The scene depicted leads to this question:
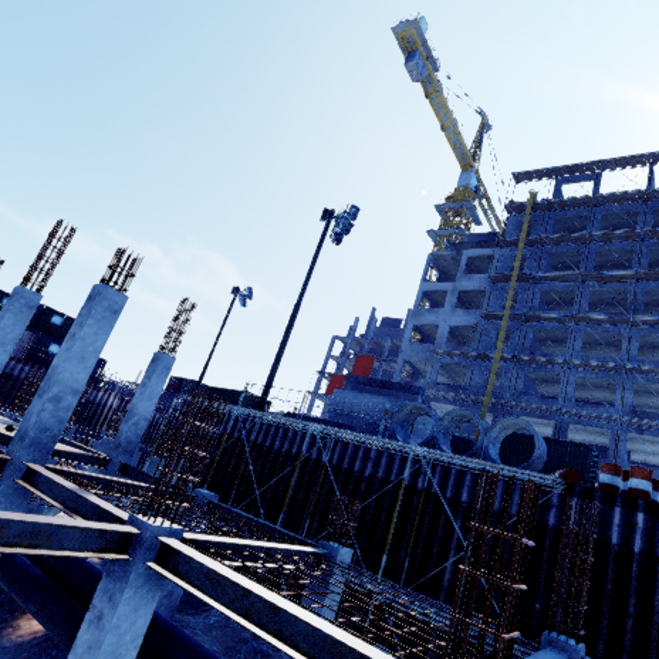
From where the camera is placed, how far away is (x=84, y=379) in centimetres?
1071

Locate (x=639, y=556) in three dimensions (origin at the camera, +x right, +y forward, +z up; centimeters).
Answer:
(757, 1038, -553)

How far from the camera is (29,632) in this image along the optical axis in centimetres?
1211

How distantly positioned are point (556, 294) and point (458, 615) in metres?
42.7

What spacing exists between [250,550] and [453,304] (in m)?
39.7

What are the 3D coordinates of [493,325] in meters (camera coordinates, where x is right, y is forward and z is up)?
(15.38, 41.39, 0.27)

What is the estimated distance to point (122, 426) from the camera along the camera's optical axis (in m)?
17.1

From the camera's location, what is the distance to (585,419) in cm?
3328

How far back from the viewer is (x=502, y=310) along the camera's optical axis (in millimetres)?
41601

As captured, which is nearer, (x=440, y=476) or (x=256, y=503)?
(x=440, y=476)

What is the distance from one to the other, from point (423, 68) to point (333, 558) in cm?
5832

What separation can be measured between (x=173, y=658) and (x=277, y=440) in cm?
1037

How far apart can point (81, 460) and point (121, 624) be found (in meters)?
11.0

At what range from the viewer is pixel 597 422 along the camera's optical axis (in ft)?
108

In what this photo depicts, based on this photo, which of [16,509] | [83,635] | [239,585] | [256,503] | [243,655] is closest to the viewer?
[239,585]

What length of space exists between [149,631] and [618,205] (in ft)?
150

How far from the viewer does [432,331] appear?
48.4 metres

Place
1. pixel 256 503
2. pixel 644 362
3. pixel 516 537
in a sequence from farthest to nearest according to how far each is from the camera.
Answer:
pixel 644 362 → pixel 256 503 → pixel 516 537

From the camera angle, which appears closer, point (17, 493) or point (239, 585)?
point (239, 585)

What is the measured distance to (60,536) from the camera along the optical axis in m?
5.96

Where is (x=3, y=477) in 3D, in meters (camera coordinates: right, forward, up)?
(-6.62, 9.67, -3.06)

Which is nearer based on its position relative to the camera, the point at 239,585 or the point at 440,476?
the point at 239,585

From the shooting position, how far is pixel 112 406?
136 feet
